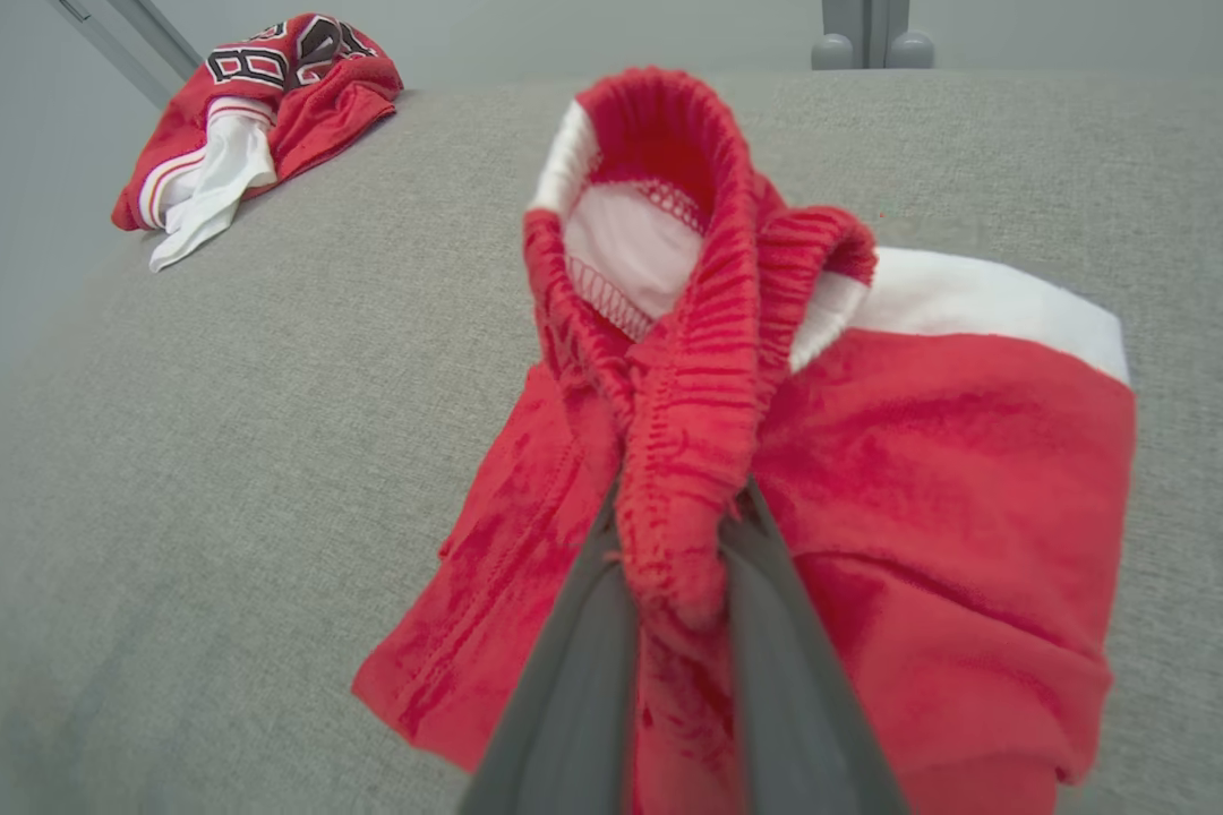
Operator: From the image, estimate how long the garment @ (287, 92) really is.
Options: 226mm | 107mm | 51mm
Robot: 226mm
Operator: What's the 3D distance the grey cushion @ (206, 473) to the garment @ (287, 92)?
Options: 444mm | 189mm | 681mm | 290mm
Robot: 290mm
